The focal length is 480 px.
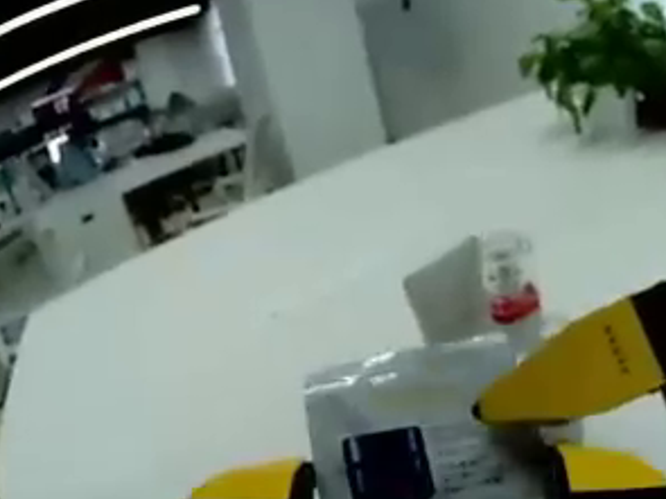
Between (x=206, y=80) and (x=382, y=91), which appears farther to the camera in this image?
(x=206, y=80)

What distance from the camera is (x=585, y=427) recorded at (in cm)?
33.0

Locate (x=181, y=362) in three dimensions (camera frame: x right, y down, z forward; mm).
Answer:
(-212, 154, 627)

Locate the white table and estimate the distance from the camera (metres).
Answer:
(206, 348), 0.641 metres

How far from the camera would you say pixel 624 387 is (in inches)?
4.31

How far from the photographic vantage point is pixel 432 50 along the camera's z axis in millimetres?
3266

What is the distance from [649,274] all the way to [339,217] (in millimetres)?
601

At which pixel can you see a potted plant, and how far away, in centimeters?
(601, 55), 80.7 centimeters

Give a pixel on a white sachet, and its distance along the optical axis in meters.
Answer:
[432, 418], 0.126 meters

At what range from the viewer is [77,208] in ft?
7.53

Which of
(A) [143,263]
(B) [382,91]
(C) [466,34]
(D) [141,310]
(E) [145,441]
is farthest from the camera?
(B) [382,91]

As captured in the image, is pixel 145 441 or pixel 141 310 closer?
pixel 145 441

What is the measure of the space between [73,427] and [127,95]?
5.30 meters

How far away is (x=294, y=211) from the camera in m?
1.07

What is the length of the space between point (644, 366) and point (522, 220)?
0.63 m

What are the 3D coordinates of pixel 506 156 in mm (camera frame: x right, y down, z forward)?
(380, -205, 993)

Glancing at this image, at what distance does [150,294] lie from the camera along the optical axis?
0.88 metres

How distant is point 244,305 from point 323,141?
8.269 feet

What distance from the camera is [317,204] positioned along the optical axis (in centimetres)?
106.1

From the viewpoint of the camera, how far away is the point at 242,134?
2745 millimetres
